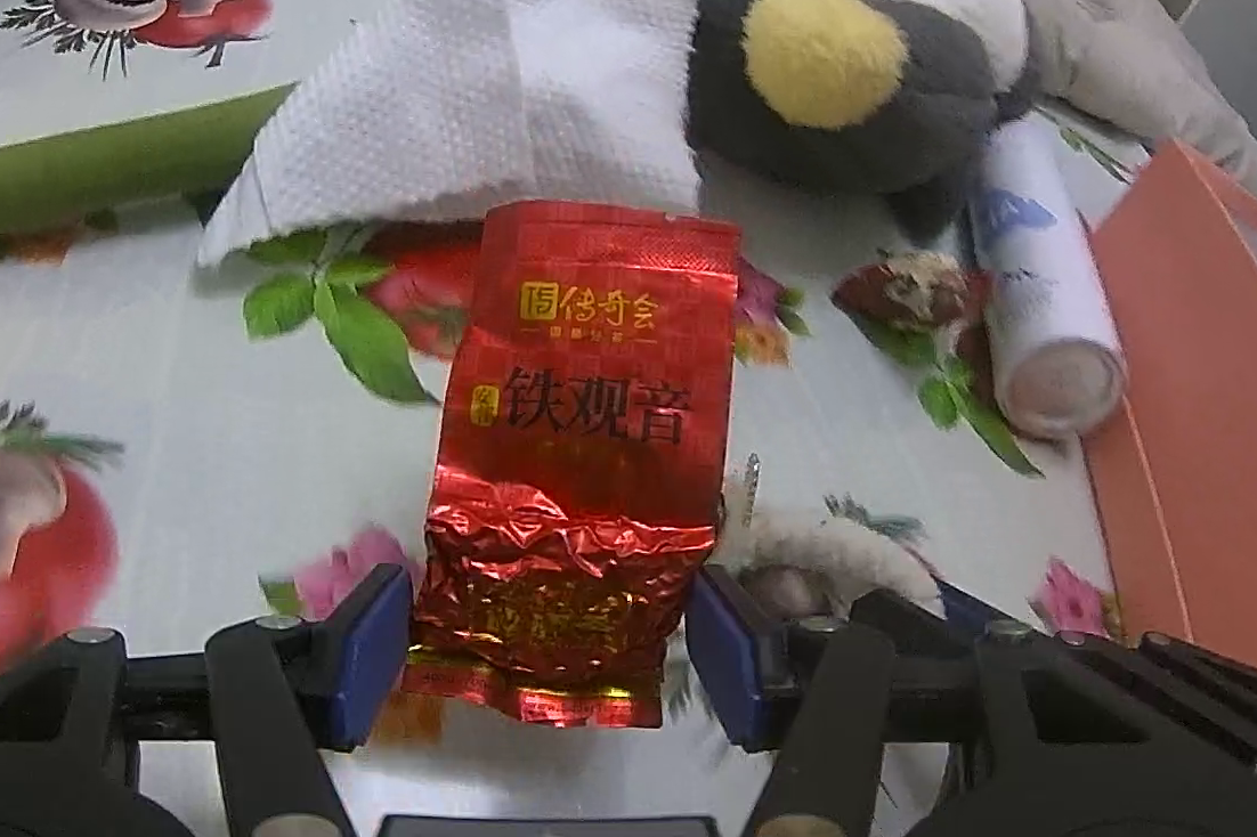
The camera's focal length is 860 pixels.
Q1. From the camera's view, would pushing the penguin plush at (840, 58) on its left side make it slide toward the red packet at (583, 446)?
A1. no

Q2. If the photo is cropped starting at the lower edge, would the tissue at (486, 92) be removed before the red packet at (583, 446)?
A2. no

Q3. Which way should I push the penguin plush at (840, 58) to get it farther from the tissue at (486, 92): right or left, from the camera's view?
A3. right

